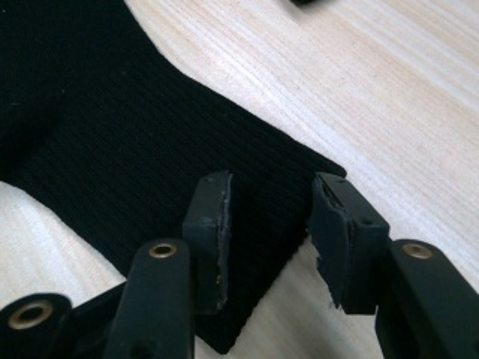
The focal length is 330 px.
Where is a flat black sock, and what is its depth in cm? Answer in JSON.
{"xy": [113, 135], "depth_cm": 11.3}
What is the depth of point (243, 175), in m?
0.10
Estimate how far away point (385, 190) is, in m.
0.12
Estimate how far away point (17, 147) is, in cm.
10.9
